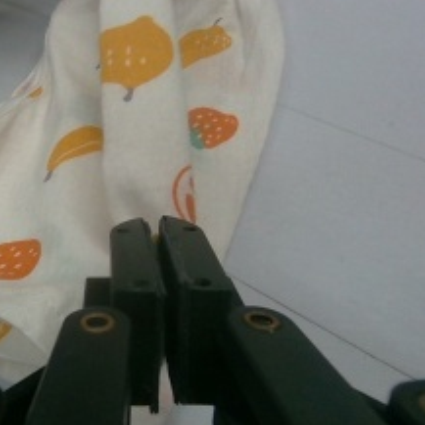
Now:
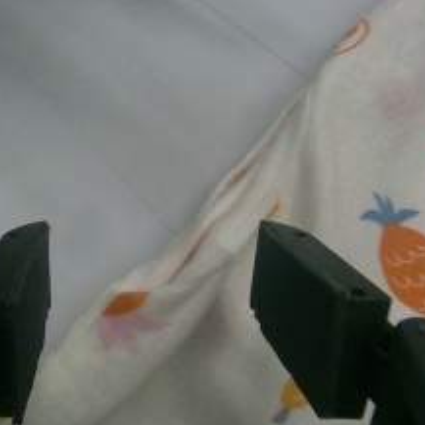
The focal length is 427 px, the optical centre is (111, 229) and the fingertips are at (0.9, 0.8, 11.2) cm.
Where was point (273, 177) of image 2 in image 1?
[37, 82]
